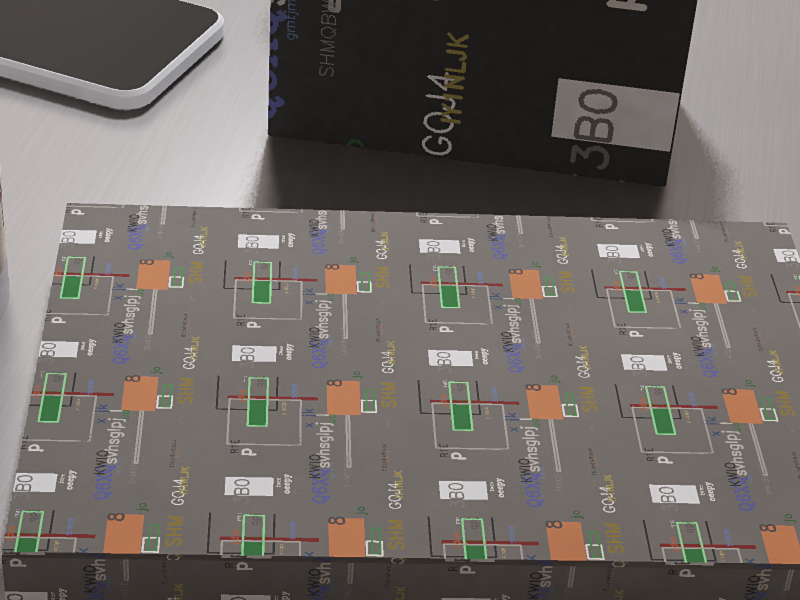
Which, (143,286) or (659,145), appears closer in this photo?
(143,286)

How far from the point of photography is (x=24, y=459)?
19.01 inches

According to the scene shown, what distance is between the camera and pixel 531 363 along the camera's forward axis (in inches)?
20.77

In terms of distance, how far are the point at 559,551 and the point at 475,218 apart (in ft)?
0.483

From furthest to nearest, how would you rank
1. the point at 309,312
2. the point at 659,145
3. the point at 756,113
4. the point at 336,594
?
the point at 756,113, the point at 659,145, the point at 309,312, the point at 336,594

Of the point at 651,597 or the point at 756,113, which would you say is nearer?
the point at 651,597

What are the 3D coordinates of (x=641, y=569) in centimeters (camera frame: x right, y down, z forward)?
(6.0, 6.7, 46.6)

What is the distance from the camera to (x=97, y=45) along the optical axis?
0.681 meters

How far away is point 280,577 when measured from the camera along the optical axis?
46.3 cm

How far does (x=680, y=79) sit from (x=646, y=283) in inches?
3.48

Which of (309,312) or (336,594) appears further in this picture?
(309,312)

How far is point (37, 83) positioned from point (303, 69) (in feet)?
0.331

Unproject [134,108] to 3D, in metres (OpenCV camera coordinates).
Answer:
(-0.093, -0.067, 0.660)

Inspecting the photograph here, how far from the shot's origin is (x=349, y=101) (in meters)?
0.640

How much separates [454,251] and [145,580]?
0.157 metres

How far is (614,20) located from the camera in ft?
1.994

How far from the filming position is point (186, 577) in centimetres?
46.2

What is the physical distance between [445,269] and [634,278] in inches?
2.23

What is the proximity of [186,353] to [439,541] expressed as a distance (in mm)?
99

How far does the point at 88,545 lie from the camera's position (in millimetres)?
459

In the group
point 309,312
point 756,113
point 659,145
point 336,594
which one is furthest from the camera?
point 756,113

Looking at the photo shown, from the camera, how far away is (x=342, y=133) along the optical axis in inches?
25.51

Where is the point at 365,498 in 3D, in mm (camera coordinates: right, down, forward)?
(-9, 50, 479)
